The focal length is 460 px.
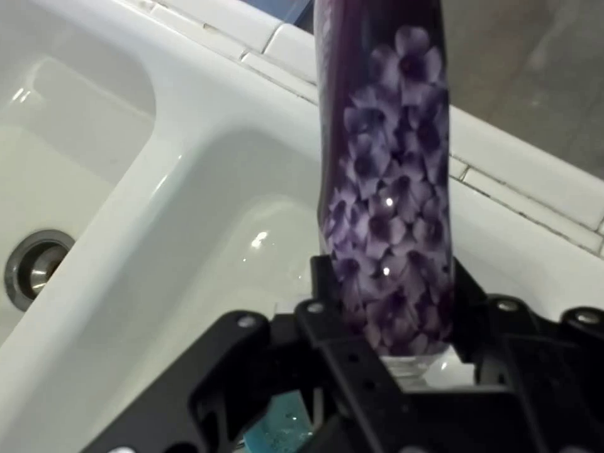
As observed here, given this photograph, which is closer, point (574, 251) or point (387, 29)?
point (387, 29)

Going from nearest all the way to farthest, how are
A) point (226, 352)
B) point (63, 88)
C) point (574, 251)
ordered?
point (226, 352)
point (574, 251)
point (63, 88)

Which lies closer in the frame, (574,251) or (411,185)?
(411,185)

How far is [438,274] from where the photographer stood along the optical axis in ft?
0.477

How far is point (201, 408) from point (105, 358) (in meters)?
0.451

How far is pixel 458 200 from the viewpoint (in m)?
0.357

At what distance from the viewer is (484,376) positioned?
121mm

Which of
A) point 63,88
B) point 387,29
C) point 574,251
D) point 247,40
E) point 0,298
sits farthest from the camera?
point 63,88

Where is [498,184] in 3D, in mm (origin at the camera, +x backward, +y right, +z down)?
(-358, 152, -32)

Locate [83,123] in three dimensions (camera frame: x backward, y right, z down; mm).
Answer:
(-657, -311, -146)

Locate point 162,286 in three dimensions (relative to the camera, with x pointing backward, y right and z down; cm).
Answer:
(-51.3, -15.6, 6.7)

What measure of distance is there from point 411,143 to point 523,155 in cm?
25.8

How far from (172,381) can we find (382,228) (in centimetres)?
7.8

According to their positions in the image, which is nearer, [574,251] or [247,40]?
[574,251]

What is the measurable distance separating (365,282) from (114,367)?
0.449m

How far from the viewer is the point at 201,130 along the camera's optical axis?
0.438 metres

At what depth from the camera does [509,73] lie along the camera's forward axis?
150.6 cm

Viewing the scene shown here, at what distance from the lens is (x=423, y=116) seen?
0.142 m

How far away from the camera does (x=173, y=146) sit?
44.2 centimetres

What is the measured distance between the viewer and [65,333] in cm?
42.3

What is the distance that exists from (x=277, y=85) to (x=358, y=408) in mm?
373

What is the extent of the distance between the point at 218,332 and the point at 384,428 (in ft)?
0.171

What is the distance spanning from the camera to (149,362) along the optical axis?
21.84 inches
